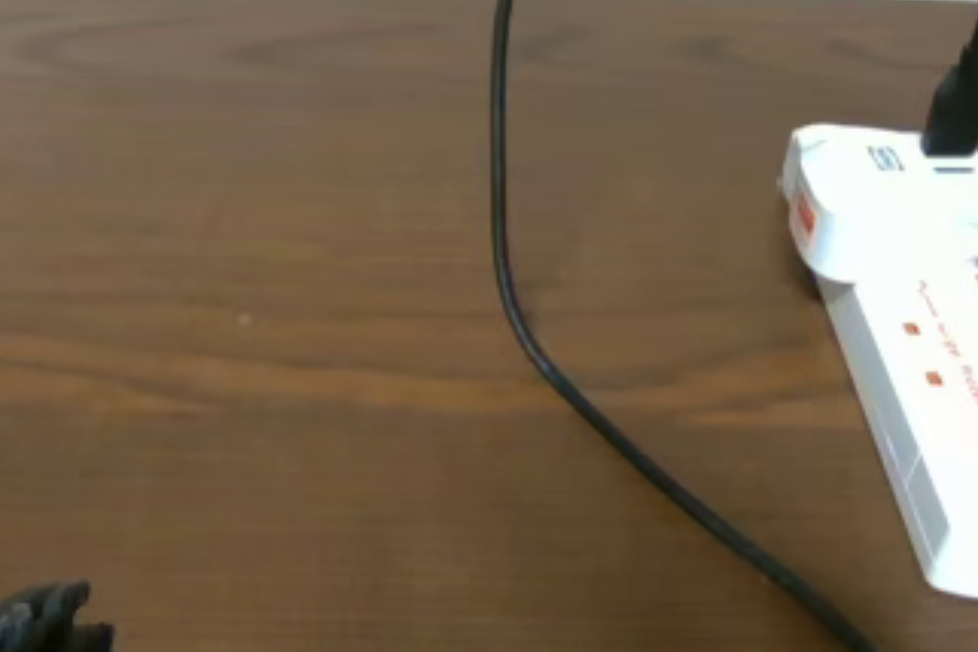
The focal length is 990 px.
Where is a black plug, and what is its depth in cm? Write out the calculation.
Position in the image: (955, 120)
Endpoints: (945, 157), (976, 49)
Apparent size = √((976 − 945)² + (157 − 49)²) = 112 px
Real size ≈ 3.4 cm
Depth = focal length × real size ÷ apparent size = 990 × 3.4 ÷ 112 = 30.1 cm
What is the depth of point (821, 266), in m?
0.32
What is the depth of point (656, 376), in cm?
30.9
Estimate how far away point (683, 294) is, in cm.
34.0
